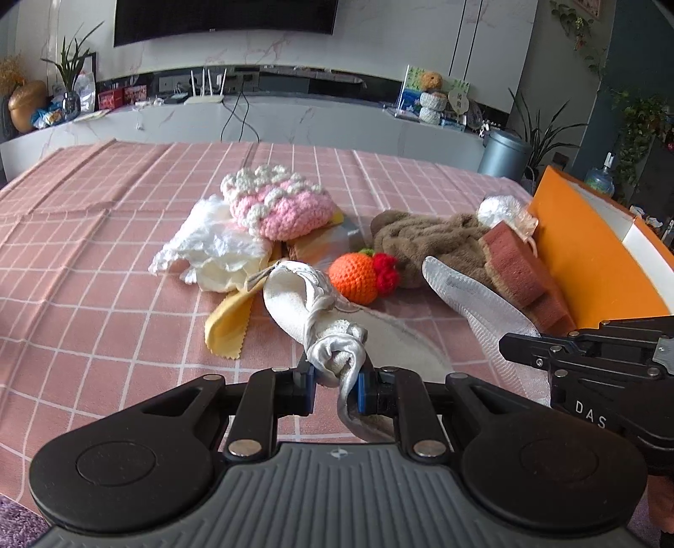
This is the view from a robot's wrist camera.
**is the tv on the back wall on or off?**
looks off, dark screen

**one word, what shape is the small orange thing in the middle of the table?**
round

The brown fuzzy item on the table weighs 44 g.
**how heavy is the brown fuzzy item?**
44 g

**For this photo, is the cream drawstring pouch @ (314, 314) or point (390, 99) closer to the camera?**
the cream drawstring pouch @ (314, 314)

**farther from camera: point (350, 366) or point (573, 349)?**
point (573, 349)

**What's the spatial distance between the cream drawstring pouch @ (314, 314) and point (350, 366)? Round it.**
around 3 cm

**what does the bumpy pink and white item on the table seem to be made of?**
crocheted yarn

**what depth is point (220, 388) at
Round it.**
around 9 cm

